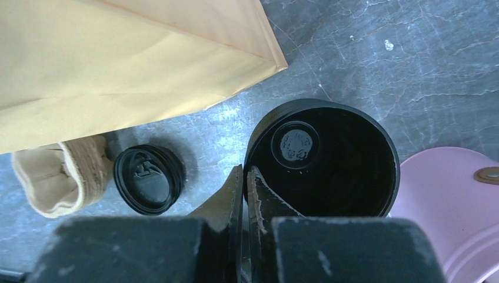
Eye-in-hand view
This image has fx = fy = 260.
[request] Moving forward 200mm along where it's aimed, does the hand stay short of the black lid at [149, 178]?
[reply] no
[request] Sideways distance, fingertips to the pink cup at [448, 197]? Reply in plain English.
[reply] For the pink cup at [448, 197]: 139mm to the right.
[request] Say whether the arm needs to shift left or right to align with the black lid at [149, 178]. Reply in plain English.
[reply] I'm going with left.
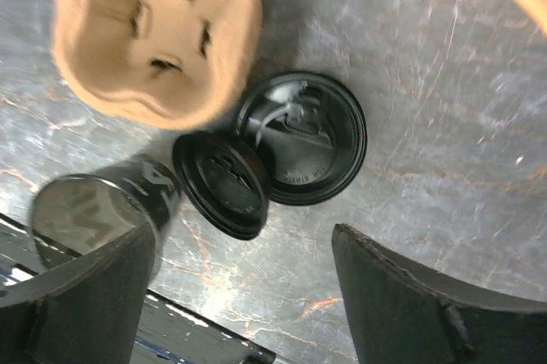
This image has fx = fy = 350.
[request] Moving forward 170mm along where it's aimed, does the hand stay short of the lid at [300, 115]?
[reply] no
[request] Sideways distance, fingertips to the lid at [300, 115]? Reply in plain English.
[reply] For the lid at [300, 115]: 39mm to the right.
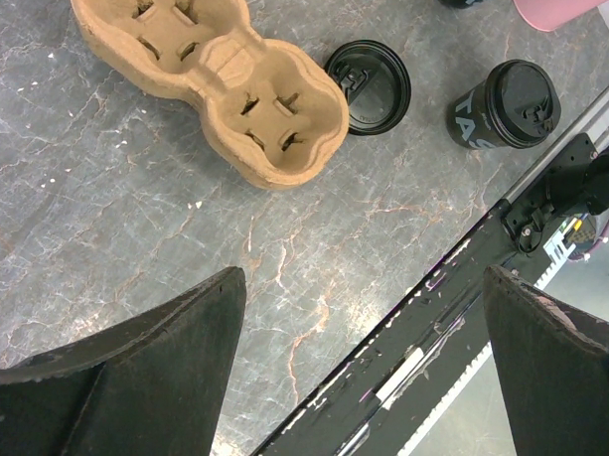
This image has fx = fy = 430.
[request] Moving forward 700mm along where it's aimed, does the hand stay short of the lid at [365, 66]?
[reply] no
